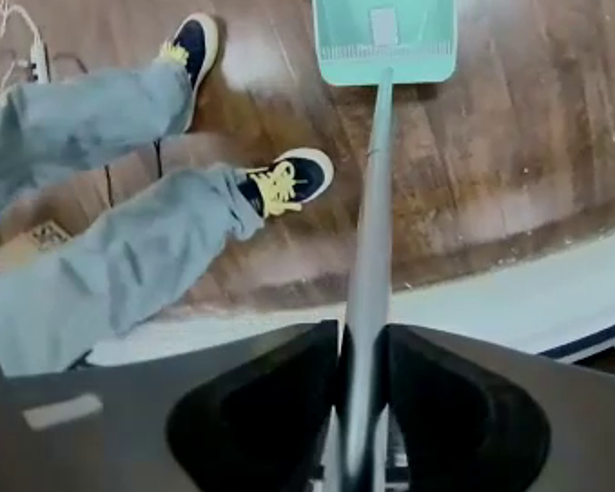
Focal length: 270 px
**Question:** please estimate depth for the spot at (508, 113)
Give it in inches.
**Answer:** 13.1 inches

**Question:** Is the separation between the spot at (530, 102) and the camera under 5.8 inches? Yes or no?
**Answer:** No

**Question:** Tell me the distance from the viewpoint to the spot at (340, 97). Give it in inches.
**Answer:** 16.9 inches

**Question:** Give the 3D distance separating the spot at (508, 113) and the spot at (340, 97). Give it in inches.
**Answer:** 11.7 inches

**Question:** The spot at (583, 175) and the spot at (568, 155): distance? Give it in inches.
**Answer:** 2.2 inches

